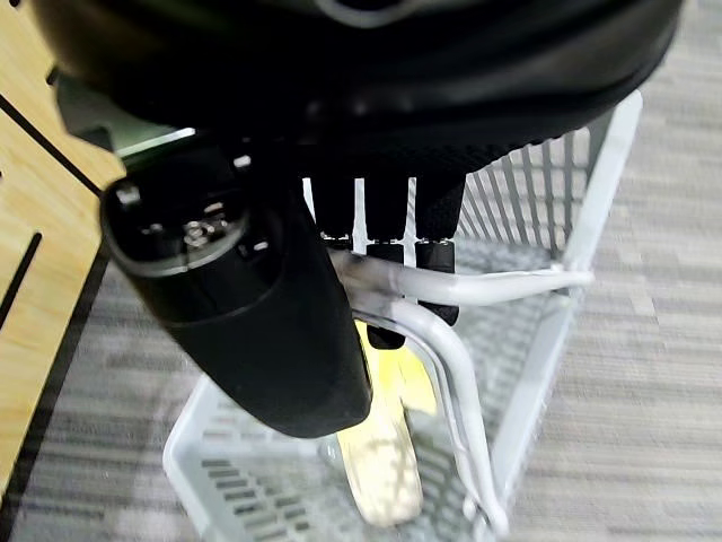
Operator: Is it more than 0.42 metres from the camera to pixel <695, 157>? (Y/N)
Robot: Y
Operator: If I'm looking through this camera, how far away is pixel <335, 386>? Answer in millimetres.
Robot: 72 millimetres
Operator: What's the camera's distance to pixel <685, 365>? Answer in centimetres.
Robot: 60.9 centimetres
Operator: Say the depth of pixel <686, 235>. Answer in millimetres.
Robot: 730 millimetres
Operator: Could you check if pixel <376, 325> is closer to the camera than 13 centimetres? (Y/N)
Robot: Y
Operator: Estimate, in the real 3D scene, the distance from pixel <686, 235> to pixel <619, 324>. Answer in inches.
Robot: 11.5 inches
